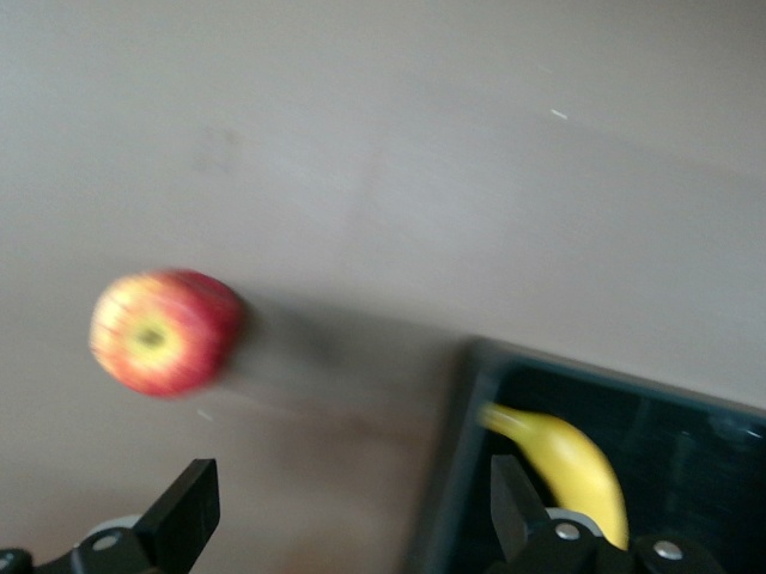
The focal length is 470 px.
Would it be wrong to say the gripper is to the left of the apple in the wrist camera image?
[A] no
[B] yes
B
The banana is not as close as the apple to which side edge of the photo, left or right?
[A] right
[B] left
B
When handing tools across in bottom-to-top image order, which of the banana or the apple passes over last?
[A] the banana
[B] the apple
B
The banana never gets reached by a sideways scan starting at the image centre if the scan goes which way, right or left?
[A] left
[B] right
A
